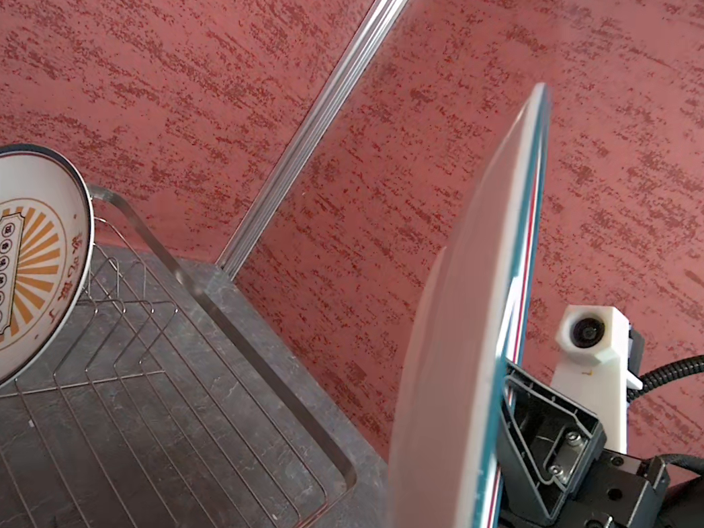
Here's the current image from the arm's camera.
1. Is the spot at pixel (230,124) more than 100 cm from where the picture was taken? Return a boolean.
False
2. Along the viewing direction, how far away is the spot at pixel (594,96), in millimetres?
Roughly 692 mm.
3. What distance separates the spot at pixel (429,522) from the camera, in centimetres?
Maybe 9 cm.
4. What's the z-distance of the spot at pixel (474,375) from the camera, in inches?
Maybe 3 in.
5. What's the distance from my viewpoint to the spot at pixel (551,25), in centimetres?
It's roughly 73 cm from the lens.
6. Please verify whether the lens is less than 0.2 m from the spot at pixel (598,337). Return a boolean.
False
